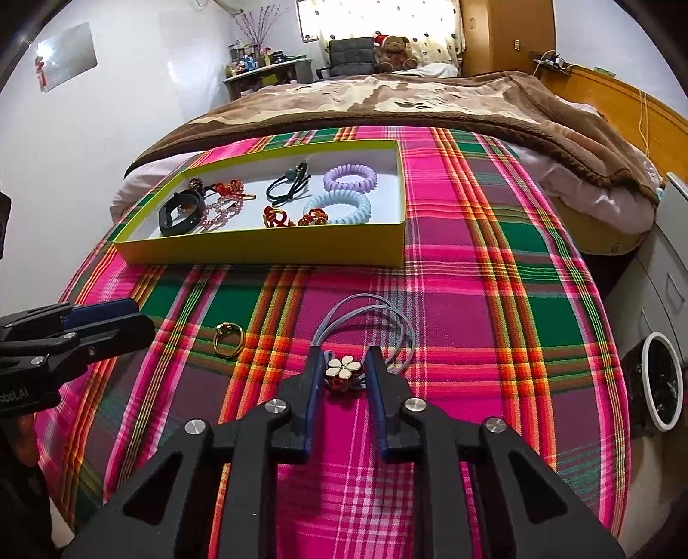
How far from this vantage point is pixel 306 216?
18.7 cm

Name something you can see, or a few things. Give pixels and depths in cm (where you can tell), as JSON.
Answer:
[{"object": "bin", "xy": [662, 383]}, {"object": "yellow-rimmed tray", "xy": [258, 251], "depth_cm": 17.3}, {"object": "lilac hair tie", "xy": [370, 314]}, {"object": "gold ring", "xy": [228, 339]}, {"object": "plaid cloth", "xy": [473, 266], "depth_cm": 15.9}]

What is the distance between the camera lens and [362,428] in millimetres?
108

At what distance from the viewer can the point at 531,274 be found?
5.86 inches

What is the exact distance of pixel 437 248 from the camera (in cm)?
17.3

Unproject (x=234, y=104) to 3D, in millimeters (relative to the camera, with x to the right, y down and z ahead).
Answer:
(-488, -842, 918)

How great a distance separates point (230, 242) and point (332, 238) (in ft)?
0.235

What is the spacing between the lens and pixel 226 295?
170 millimetres

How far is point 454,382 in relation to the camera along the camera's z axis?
0.378ft

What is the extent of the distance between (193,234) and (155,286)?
0.229 feet

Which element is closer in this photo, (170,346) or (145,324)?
(145,324)

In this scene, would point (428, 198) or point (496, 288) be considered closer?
point (496, 288)

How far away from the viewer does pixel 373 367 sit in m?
0.103

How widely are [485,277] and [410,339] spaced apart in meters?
0.067

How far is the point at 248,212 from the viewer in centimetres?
22.9

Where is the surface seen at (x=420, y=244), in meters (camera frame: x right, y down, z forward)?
(0.055, -0.031, 0.177)

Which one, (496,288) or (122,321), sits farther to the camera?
(496,288)

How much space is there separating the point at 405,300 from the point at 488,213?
4.70 inches
